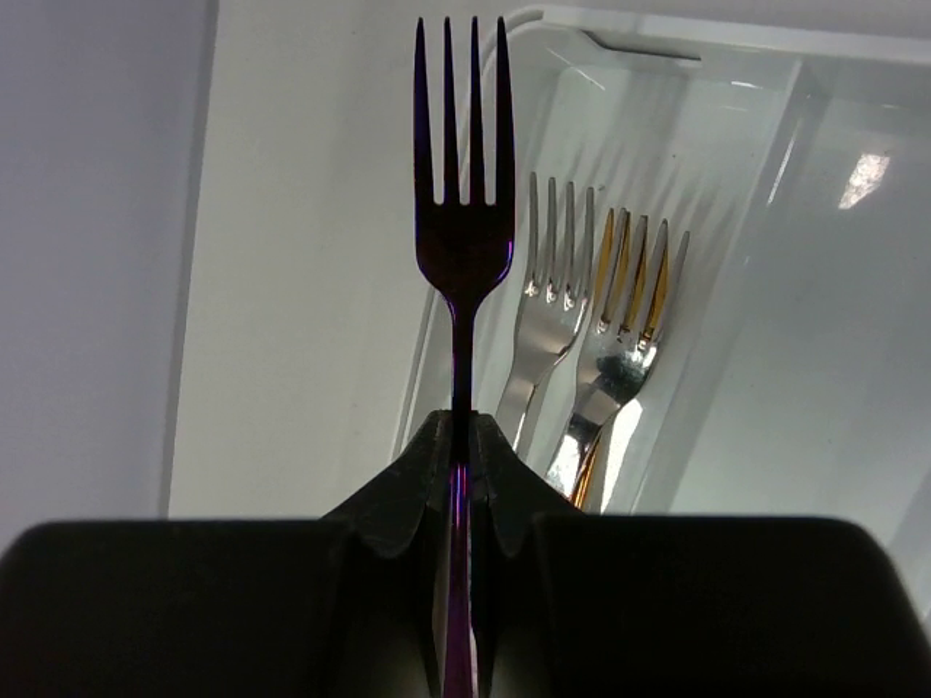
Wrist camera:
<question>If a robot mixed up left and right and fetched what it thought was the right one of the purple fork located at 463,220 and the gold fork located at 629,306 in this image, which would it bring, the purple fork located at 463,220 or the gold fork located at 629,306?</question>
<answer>the purple fork</answer>
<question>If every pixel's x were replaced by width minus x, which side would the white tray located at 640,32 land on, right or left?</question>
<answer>left</answer>
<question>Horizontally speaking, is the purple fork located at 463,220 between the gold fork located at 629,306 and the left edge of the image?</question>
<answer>yes</answer>
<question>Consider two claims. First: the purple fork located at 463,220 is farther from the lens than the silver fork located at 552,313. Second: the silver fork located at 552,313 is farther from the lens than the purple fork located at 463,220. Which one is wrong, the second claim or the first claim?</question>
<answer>the first claim</answer>
